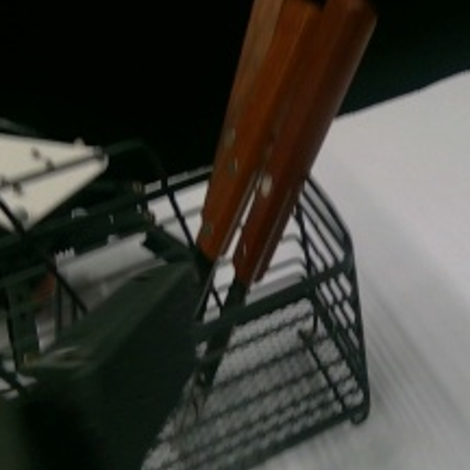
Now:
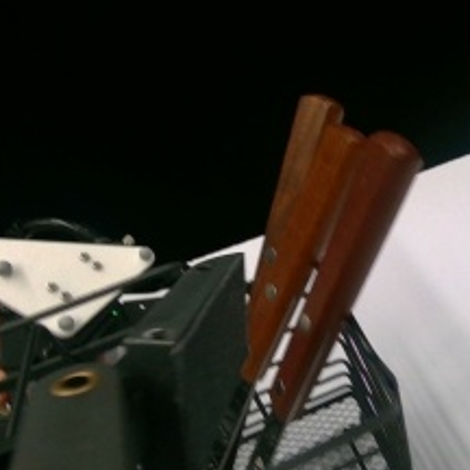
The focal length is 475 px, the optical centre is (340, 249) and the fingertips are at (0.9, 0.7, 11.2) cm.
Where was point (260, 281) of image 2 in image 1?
[220, 164]
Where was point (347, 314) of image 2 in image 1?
[305, 173]
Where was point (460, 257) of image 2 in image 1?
[411, 183]
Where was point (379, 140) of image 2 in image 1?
out of view
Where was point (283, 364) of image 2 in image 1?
[247, 227]
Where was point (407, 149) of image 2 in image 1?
[366, 3]
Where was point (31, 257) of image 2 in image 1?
out of view
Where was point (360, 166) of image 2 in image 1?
[319, 24]
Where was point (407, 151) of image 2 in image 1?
[366, 4]
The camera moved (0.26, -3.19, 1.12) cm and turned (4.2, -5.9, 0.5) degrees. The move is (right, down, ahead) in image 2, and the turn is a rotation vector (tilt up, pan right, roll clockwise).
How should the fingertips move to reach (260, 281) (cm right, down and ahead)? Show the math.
Same point in image 1: (220, 164)
Lens distortion: small
With the camera's turn undone = (220, 164) rotated by (-4.2, 5.9, -0.5) degrees = (271, 202)
Disparity in y = 202 − 281 = -79 px
Pixels from centre = 202 − 249 = -47 px
Depth = (focal length × move down − pixels from centre × move ahead) / disparity = (475 × (-3.19) − (-47) × 1.12) / (-79) = (-1515.25 − (-52.64)) / (-79) = -1462.61 / (-79) = 18.5 cm
Right of the camera = (x − centre x) × depth / focal length = (260 − 340) × 18.5 / 475 = -3.1 cm
Down from the camera = (y − centre y) × depth / focal length = (281 − 249) × 18.5 / 475 = 1.2 cm
From the fingertips = (right, down, depth) − fingertips = (-3.1, 1.2, 18.5) − (0.9, 0.7, 11.2) = (-4.0, 0.5, 7.3) cm
Between the fingers? no
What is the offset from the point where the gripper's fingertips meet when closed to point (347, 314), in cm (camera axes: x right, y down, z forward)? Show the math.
Same point in image 1: (305, 173)
Lens distortion: small
With the camera's turn undone = (305, 173) rotated by (-4.2, 5.9, -0.5) degrees = (354, 209)
Disparity in y = 209 − 314 = -105 px
Pixels from centre = 209 − 249 = -40 px
Depth = (focal length × move down − pixels from centre × move ahead) / disparity = (475 × (-3.19) − (-40) × 1.12) / (-105) = (-1515.25 − (-44.8)) / (-105) = -1470.45 / (-105) = 14.0 cm
Right of the camera = (x − centre x) × depth / focal length = (347 − 340) × 14.0 / 475 = 0.2 cm
Down from the camera = (y − centre y) × depth / focal length = (314 − 249) × 14.0 / 475 = 1.9 cm
From the fingertips = (right, down, depth) − fingertips = (0.2, 1.9, 14.0) − (0.9, 0.7, 11.2) = (-0.7, 1.2, 2.8) cm
Between the fingers? no
